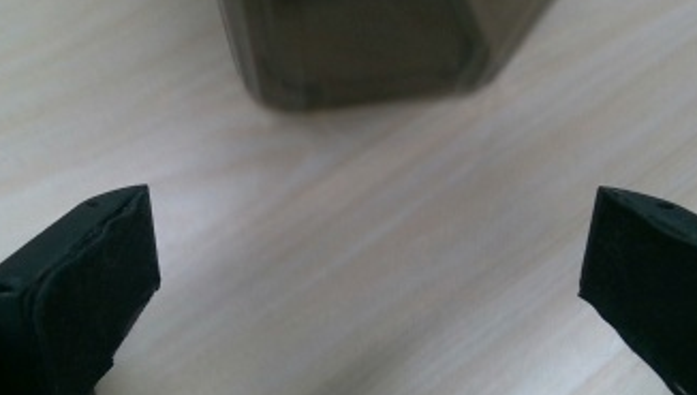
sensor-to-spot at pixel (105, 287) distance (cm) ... 7.3
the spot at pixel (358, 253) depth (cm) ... 18.2
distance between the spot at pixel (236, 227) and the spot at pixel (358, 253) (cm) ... 4.9
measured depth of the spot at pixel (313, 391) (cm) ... 15.9
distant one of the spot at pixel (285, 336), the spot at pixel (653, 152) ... spot at pixel (653, 152)
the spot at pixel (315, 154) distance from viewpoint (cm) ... 20.0
